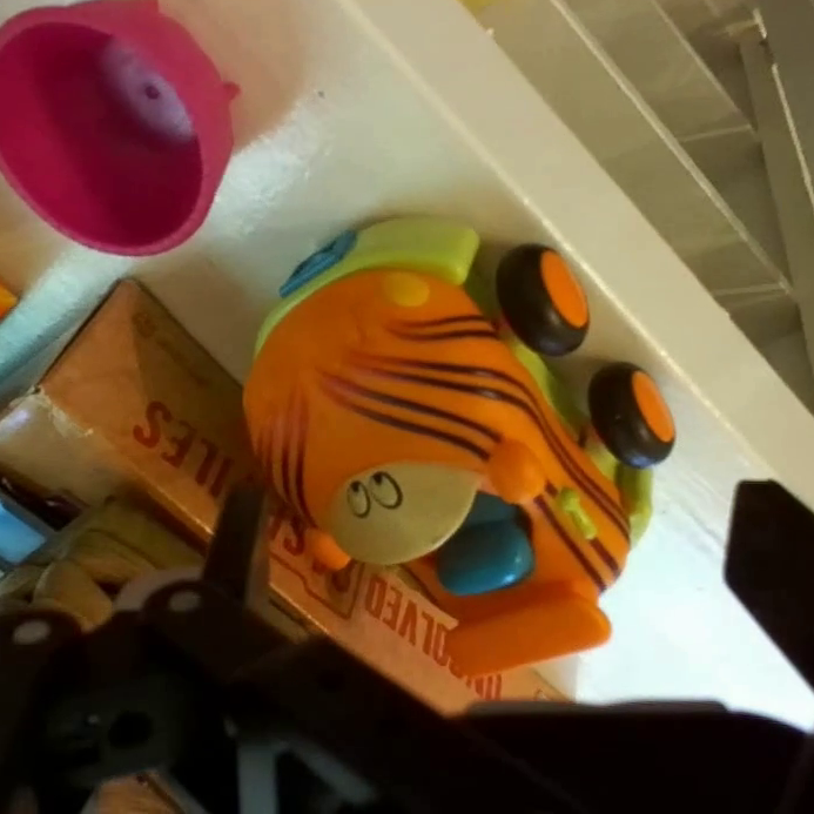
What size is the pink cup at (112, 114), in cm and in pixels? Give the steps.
Actual size ~ 5.8 cm
Edges: (25, 202), (192, 35)
Size in pixels = sqrt((192 - 25)**2 + (202 - 35)**2) = 236 px
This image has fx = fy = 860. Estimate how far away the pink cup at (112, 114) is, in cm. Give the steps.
Depth = focal length * actual size / size in pixels = 860 * 5.8 / 236 = 21.1 cm
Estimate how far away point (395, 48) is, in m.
0.202
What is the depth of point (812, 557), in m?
0.133
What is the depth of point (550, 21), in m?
0.551
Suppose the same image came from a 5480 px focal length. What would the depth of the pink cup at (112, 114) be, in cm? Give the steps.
Depth = focal length * actual size / size in pixels = 5480 * 5.8 / 236 = 134.7 cm
